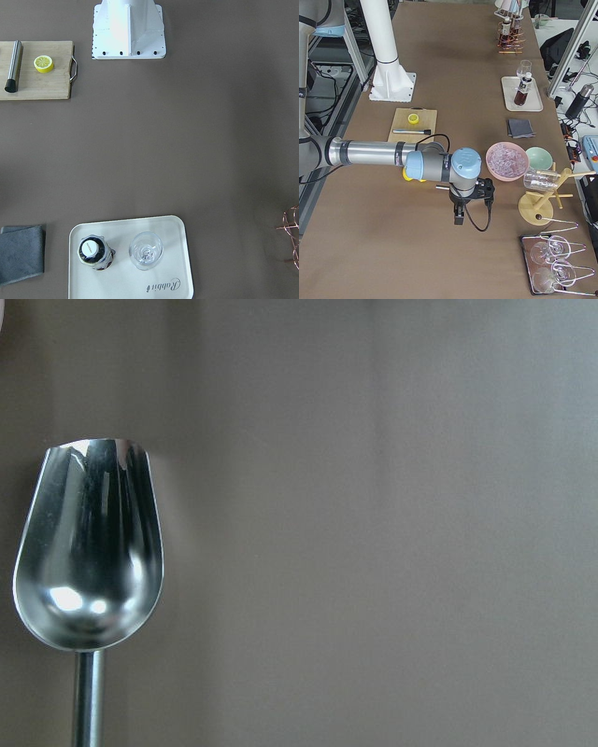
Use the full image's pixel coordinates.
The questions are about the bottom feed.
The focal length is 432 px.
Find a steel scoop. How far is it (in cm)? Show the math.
Pixel: (88, 546)
Edge pixels: (13, 572), (154, 607)
Size in pixels = sqrt((154 - 13)^2 + (607 - 572)^2) = 145 px
True size ≈ 9.6 cm
Depth = focal length * true size / size in pixels = 432 * 9.6 / 145 = 28.6 cm
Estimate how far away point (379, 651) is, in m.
0.340
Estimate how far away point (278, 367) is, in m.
0.325
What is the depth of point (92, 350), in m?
0.317
